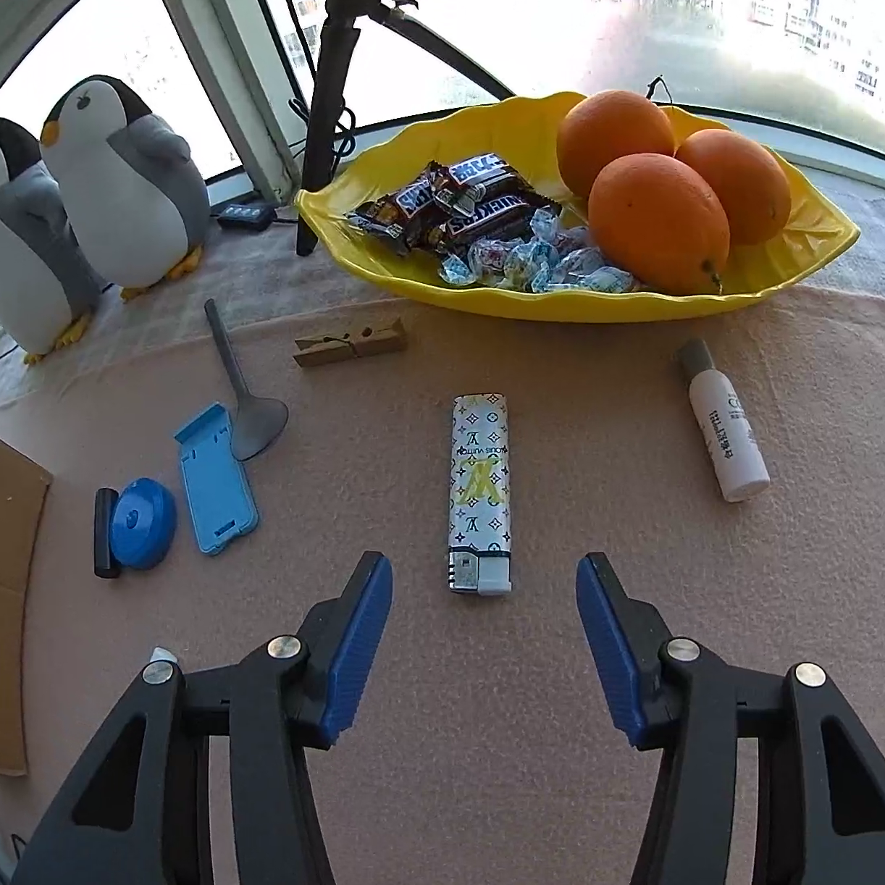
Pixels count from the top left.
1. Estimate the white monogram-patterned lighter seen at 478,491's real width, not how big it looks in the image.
About 22 millimetres, judging by the image.
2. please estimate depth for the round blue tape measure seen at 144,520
183 millimetres.
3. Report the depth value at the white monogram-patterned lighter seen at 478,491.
It's 171 millimetres away.
